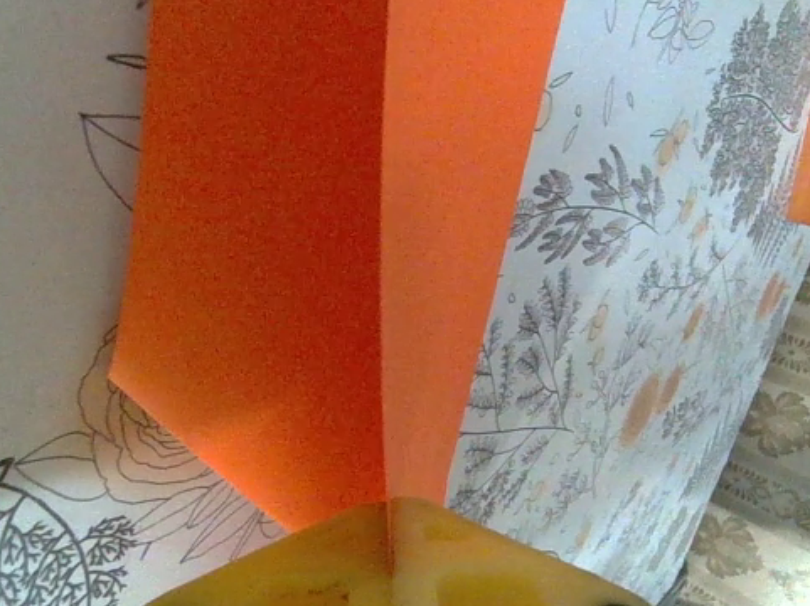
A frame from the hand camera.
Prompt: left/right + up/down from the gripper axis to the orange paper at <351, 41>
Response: left by 5 mm and up by 65 mm

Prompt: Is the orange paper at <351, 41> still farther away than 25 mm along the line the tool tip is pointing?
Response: no

